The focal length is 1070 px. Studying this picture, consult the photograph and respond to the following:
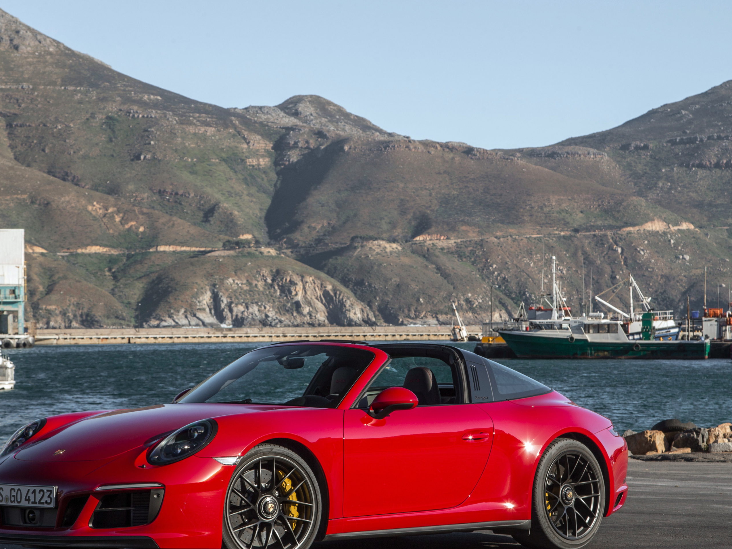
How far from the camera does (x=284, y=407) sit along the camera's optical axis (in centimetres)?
688

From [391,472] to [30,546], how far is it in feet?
7.36

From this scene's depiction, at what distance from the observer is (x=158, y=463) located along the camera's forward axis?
6.17 m

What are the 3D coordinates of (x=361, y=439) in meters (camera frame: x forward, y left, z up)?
(6.78, 0.03, -1.05)

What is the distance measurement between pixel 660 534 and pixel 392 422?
8.95 feet

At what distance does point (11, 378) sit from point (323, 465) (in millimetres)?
67006

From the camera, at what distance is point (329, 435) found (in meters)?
6.68

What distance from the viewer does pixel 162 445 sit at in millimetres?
6250

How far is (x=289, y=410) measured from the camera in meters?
6.75

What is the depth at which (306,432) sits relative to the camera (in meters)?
6.60

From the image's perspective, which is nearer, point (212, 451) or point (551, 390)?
point (212, 451)

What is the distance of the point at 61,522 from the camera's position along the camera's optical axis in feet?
20.0

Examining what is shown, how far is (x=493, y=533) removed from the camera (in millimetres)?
8785

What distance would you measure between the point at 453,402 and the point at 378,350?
668 mm

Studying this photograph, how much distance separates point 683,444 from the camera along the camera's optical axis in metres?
19.2

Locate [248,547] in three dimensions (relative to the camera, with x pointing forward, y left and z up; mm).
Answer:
(6454, 713, -1652)

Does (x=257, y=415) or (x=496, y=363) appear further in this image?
(x=496, y=363)

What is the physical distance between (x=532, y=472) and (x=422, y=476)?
95 centimetres

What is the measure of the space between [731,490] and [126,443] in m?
7.62

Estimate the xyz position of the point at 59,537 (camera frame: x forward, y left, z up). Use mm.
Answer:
(6057, 1739, -1493)

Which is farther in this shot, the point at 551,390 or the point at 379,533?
the point at 551,390
